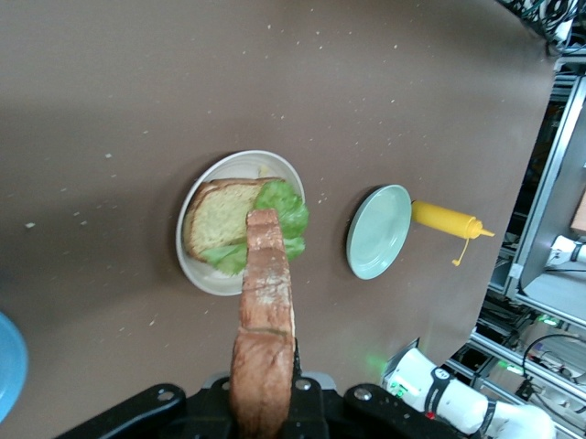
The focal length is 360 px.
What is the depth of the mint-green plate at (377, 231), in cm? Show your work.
Actual size ≈ 19.7 cm
Opposite edges: (356, 275), (400, 186)
Size in pixels = √((400 - 356)² + (275 - 186)²) = 99 px
Distance from the camera = focal length × actual size / size in pixels = 360 × 19.7 / 99 = 71.6 cm
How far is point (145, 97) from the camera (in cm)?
35.2
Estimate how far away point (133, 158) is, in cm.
36.3
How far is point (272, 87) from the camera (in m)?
0.451
